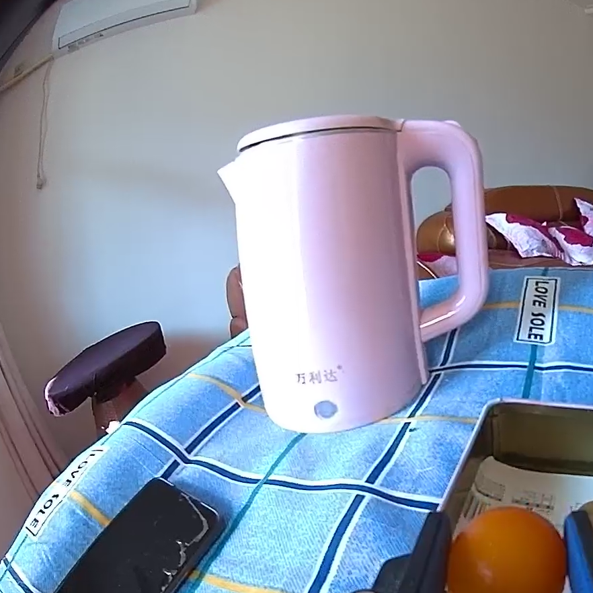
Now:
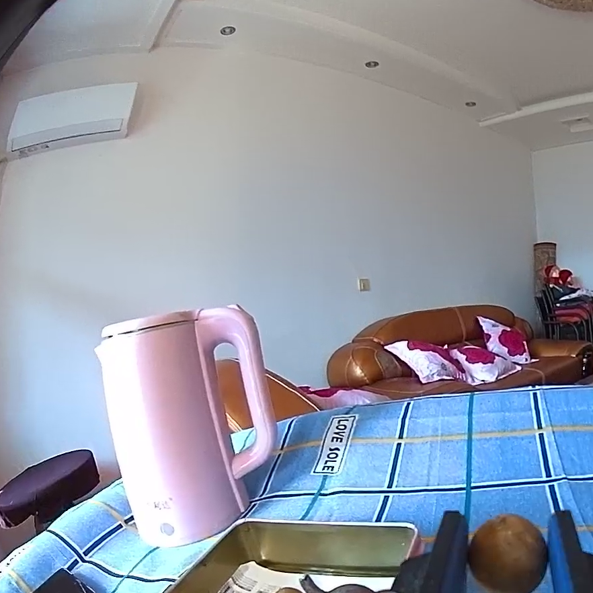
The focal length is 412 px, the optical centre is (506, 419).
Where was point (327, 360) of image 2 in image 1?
[418, 226]
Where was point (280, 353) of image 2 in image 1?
hidden
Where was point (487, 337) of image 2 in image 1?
[584, 220]
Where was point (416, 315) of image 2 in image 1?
[514, 189]
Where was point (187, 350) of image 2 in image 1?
[380, 168]
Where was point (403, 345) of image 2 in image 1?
[501, 217]
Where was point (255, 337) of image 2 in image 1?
[480, 164]
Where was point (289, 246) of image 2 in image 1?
[382, 112]
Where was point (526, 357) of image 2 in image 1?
out of view
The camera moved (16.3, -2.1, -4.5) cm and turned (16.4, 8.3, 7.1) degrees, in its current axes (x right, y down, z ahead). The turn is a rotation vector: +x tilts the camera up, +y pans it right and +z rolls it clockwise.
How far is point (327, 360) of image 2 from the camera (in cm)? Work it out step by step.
Same point in image 1: (418, 226)
Lens distortion: too large to triangulate
Depth by eye ~ 248.8 cm
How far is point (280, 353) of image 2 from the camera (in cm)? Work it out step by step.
Same point in image 1: hidden, so can't triangulate
Depth by eye ~ 219.1 cm
